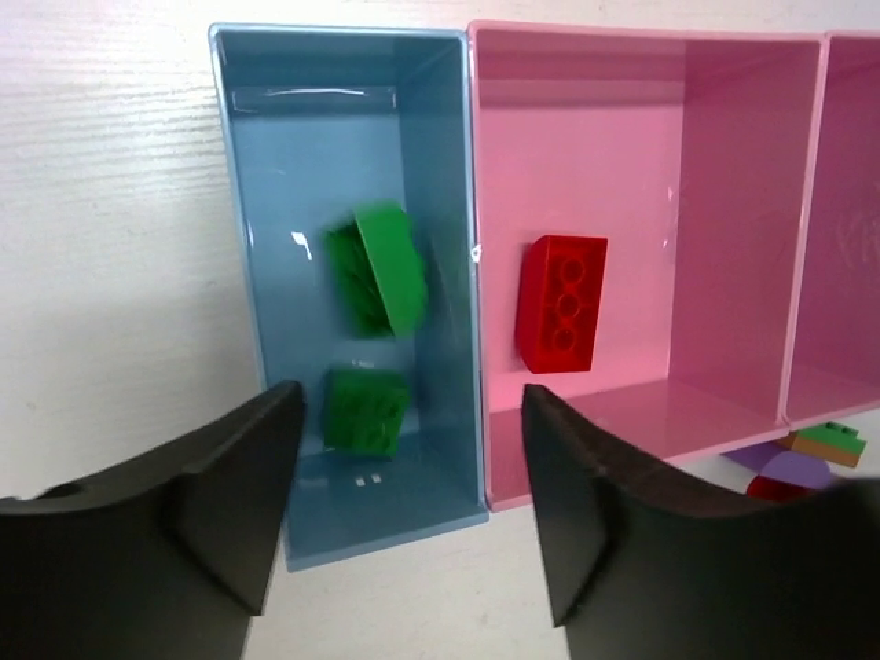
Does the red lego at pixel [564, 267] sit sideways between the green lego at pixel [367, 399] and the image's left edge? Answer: No
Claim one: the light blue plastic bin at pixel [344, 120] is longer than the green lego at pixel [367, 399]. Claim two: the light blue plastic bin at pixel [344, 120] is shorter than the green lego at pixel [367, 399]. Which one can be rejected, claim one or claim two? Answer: Claim two
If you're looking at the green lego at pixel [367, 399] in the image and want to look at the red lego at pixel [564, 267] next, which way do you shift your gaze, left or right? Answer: Right
